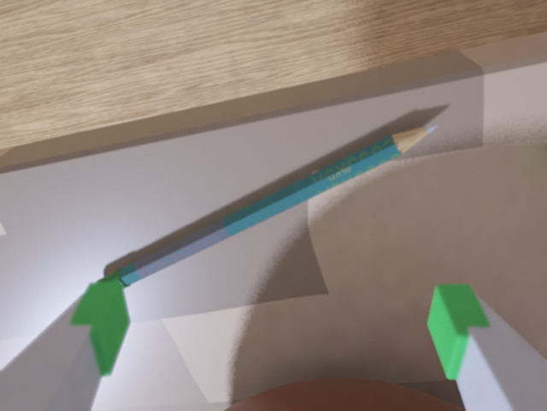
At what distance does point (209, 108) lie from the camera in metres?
0.185

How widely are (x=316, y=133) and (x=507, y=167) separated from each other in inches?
2.64

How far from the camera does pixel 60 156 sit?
0.178 m

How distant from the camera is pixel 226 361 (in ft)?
0.732

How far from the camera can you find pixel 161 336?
0.218 meters

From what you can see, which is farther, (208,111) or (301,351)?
(301,351)

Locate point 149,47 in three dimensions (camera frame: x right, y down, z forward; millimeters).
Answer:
(-234, -297, 897)

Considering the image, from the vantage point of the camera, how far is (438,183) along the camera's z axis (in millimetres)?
170

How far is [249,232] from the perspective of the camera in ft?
0.611

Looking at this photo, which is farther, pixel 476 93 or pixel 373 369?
pixel 373 369

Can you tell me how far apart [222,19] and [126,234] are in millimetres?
757

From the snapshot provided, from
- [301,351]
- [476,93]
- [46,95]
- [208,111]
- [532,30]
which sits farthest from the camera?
[46,95]

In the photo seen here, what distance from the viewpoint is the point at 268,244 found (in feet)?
0.618

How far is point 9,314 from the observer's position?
0.219m

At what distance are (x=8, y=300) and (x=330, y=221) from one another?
149 millimetres

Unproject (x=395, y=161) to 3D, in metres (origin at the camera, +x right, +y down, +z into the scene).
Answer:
(0.043, -0.015, 0.167)

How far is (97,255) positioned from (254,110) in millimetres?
91
